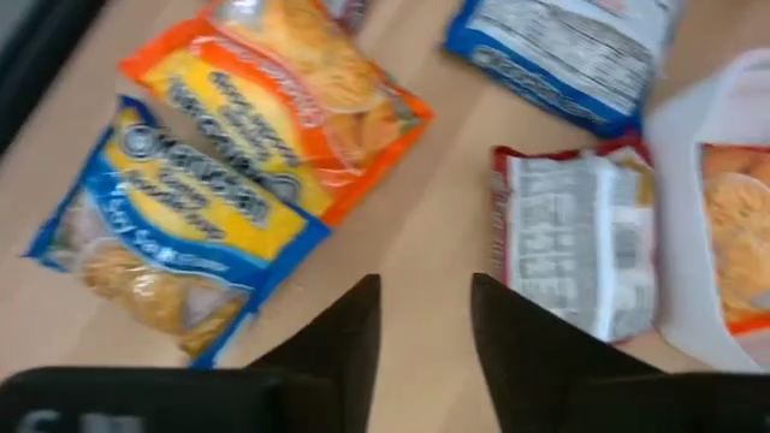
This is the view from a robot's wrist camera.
The true width of the blue-and-yellow packet seen at x=169, y=235 is 10 centimetres.
The distance from the camera to the red packet seen at x=578, y=241 is 24 centimetres.
From the look of it, the orange packet seen at x=283, y=102 is 22 centimetres from the camera.
Relative to the camera, the blue-and-yellow packet seen at x=169, y=235 sits at a depth of 21 centimetres.
